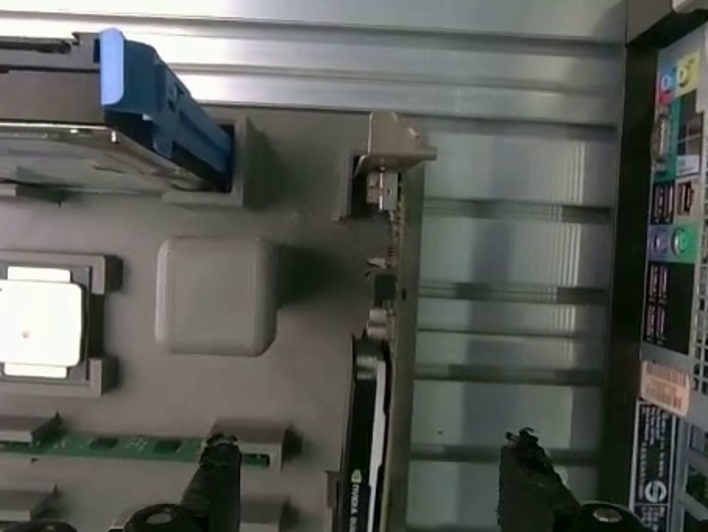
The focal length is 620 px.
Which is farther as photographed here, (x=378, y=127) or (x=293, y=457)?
(x=293, y=457)

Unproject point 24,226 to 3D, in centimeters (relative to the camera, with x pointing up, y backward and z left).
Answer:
(1.8, -28.5, 15.6)

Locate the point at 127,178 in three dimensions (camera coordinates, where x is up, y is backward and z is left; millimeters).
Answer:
(32, -222, 83)

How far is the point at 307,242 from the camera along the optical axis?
29.1 centimetres

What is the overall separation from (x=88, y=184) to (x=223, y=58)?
0.091 m

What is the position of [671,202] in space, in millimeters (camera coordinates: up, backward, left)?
(27, -263, -136)

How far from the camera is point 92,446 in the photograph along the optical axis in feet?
0.897

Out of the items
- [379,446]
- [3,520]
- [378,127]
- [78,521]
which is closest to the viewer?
[378,127]

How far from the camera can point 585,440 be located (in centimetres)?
30.0

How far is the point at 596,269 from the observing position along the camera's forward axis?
0.299m

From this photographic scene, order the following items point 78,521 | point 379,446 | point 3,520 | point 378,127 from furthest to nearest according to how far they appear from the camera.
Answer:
point 78,521 → point 3,520 → point 379,446 → point 378,127

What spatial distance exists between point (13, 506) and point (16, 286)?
99mm

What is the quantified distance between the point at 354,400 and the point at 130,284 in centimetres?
13.3

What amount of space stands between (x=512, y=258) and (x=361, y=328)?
3.17 inches

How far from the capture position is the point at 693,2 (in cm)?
23.2

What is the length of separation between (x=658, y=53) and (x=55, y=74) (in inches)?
9.96

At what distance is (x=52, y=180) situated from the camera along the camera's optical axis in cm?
24.9

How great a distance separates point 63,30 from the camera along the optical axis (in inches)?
11.52

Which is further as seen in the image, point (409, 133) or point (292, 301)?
point (292, 301)

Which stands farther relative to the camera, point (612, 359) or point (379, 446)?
point (612, 359)

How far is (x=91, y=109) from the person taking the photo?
0.138 meters

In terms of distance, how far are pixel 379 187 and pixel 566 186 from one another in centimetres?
12.6

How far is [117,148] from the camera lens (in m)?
0.156
